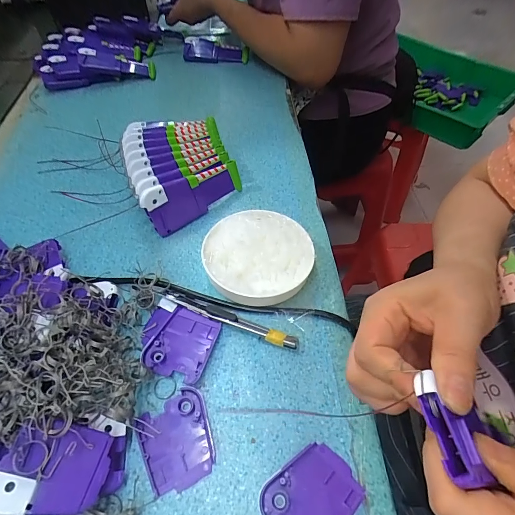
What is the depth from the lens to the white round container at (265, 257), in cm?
33.5
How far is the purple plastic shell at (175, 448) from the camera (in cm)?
25.1
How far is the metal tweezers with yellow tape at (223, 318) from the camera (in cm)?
30.2
